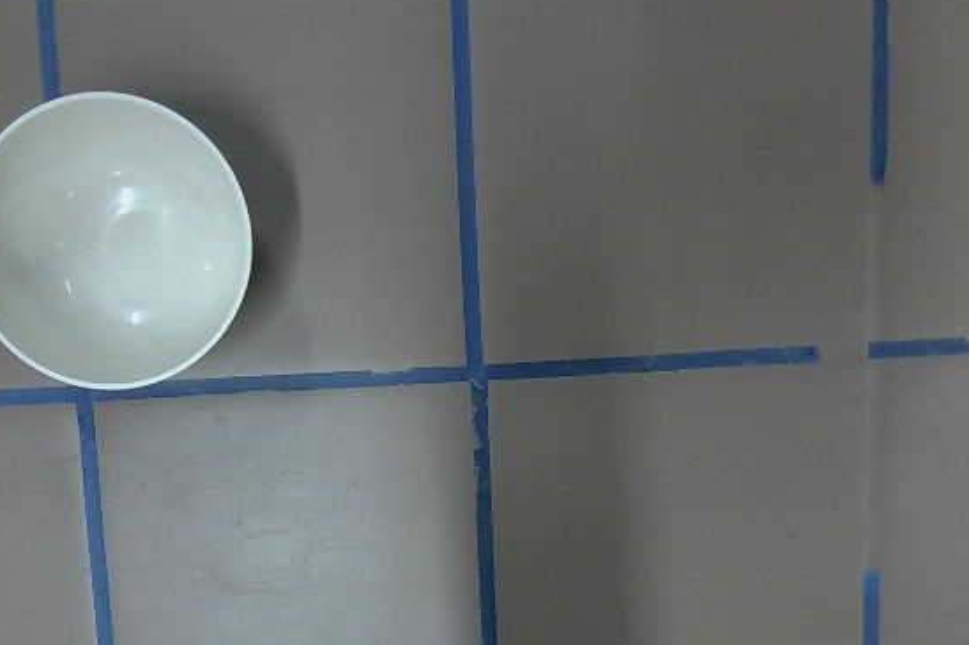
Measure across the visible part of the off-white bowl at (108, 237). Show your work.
Physical size ≈ 15.2 cm
Opposite edges: (106, 92), (106, 389)
Size in the image = 389 - 92 = 297 px
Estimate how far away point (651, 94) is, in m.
0.475
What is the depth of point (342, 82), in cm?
47.7
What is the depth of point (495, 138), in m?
0.479
